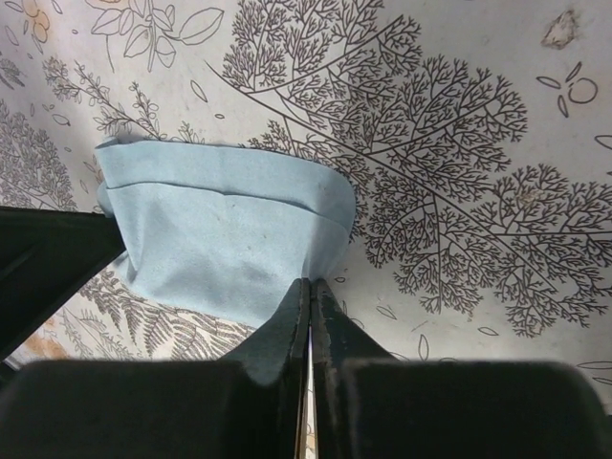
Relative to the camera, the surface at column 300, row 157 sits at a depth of 13.3 cm.
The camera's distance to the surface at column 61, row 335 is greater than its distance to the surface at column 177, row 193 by 12.7 cm.
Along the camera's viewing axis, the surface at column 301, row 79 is 12.2 cm out.
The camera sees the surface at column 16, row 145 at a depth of 21.7 cm.
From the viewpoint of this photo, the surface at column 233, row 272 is 16.8 cm away.
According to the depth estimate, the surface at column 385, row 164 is 12.0 cm from the camera.
